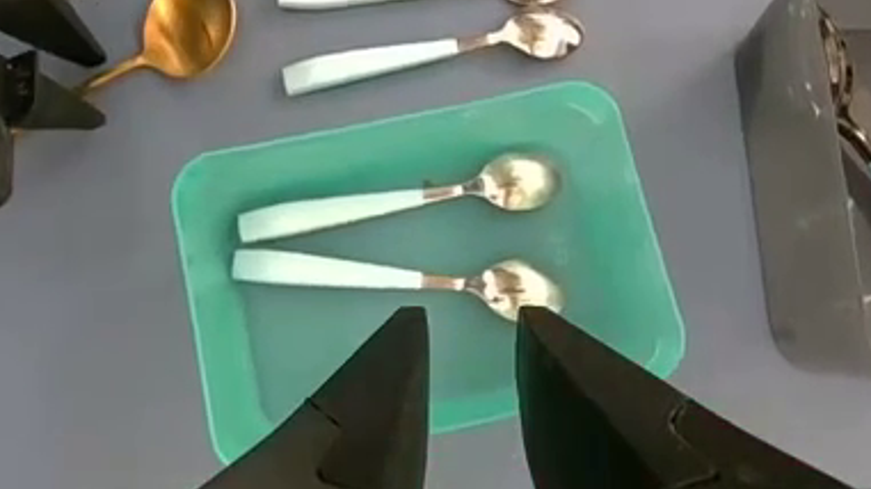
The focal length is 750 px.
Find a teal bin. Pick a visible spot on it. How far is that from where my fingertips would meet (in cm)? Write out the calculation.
Where the fingertips would meet: pixel (487, 345), depth ≈ 10.9 cm
Teal bin: pixel (275, 334), depth ≈ 34.6 cm
Forward = object depth - fingertip depth = 34.6 - 10.9 = 23.7 cm
Right of the fingertips ≈ -7.5 cm
Down from the fingertips ≈ 3.5 cm
Distance = sqrt(forward^2 + right^2 + down^2) = sqrt(23.7^2 + (-7.5)^2 + 3.5^2) = 25.1 cm
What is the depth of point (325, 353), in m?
0.344
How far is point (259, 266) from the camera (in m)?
0.343
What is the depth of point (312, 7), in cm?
37.8
